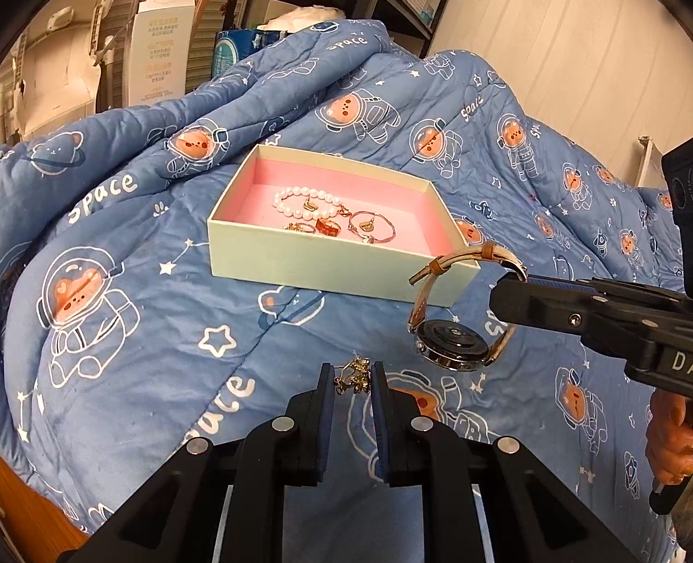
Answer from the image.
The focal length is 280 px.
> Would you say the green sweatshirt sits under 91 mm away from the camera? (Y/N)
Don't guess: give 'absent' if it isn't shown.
absent
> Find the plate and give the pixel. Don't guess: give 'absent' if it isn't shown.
absent
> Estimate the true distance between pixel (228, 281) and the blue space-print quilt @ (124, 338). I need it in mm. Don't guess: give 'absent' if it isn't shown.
85
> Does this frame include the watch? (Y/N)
Y
